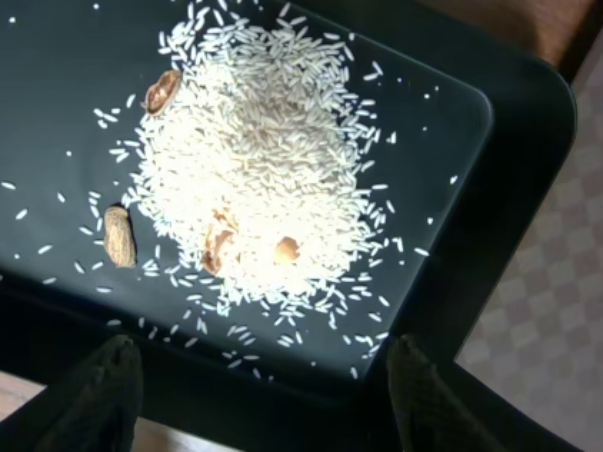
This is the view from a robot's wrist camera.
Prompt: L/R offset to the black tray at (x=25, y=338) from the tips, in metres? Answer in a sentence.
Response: Measured sideways from the fingers, the position of the black tray at (x=25, y=338) is 0.100 metres to the left.

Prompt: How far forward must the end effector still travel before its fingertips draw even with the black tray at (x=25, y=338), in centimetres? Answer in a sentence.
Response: The approach depth from the fingertips to the black tray at (x=25, y=338) is about 7.8 centimetres.

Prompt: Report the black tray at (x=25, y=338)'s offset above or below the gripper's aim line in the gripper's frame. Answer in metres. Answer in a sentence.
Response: The gripper's vertical error to the black tray at (x=25, y=338), expressed in its own frame, is 0.069 metres down.

